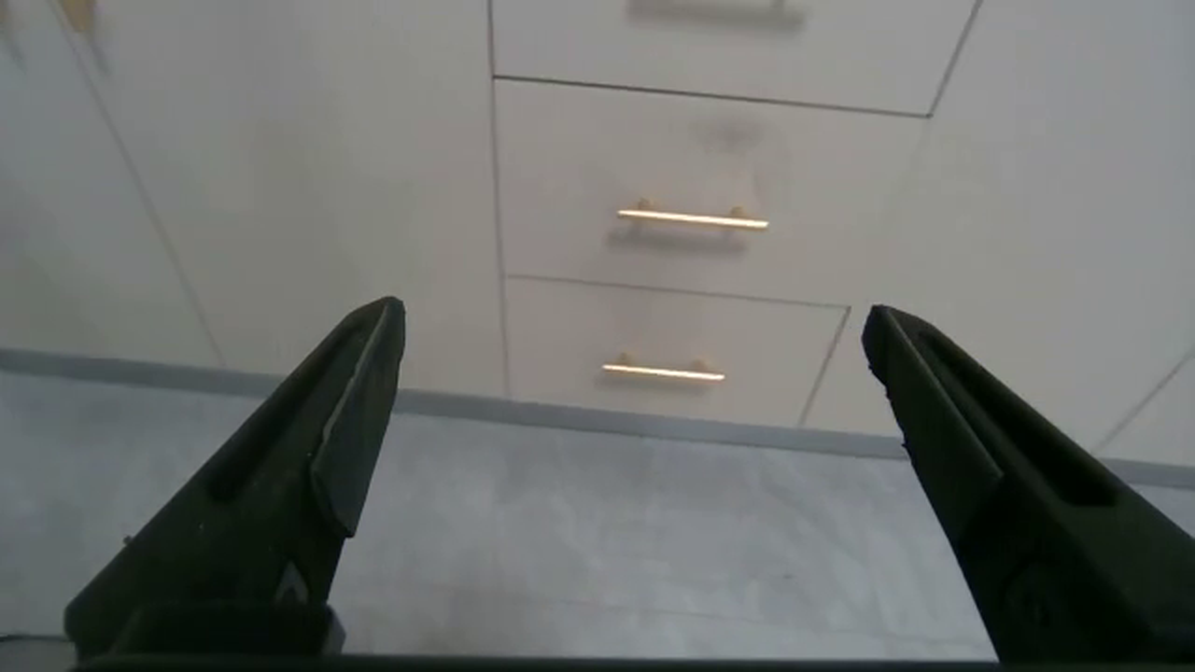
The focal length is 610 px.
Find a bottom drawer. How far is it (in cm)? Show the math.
Location: (665, 336)
Edge pixels: (515, 340), (822, 367)
Apparent size = sqrt((822 - 515)^2 + (367 - 340)^2) = 308 px
True size: about 37.3 cm
Distance = focal length * true size / apparent size = 610 * 37.3 / 308 = 73.9 cm
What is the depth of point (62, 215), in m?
0.684
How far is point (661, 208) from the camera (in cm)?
61.2
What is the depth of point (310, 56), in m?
0.533
